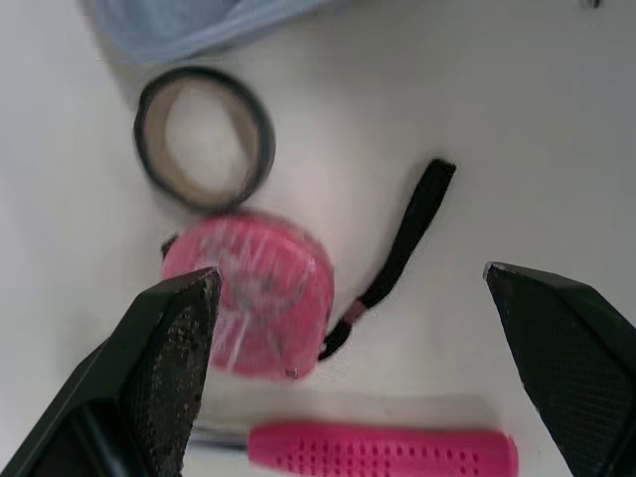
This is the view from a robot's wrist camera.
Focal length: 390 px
Give me the range from the camera to the tape measure. In cm, please. Leave out the unit.
11.8
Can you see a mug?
nope
Camera-to-spot at pixel (303, 198) range? In cm, please. Leave out the unit.
12.0
